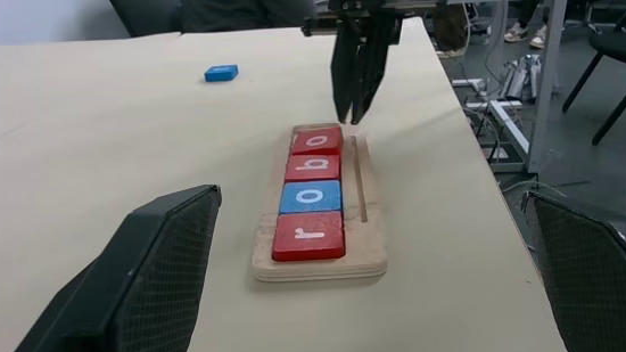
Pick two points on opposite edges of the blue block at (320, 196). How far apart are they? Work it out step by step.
Real size ≈ 3.0 cm
Endpoints: (282, 198), (341, 195)
Apparent size = sqrt((341 - 282)^2 + (198 - 195)^2) = 59 px
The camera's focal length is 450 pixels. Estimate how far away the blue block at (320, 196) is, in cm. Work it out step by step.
Depth = focal length * real size / apparent size = 450 * 3.0 / 59 = 22.9 cm
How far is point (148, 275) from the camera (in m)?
0.065
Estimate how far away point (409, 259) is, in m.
0.195
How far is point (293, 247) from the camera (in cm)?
18.8
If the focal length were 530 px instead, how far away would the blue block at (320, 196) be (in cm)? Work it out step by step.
Depth = focal length * real size / apparent size = 530 * 3.0 / 59 = 26.9 cm
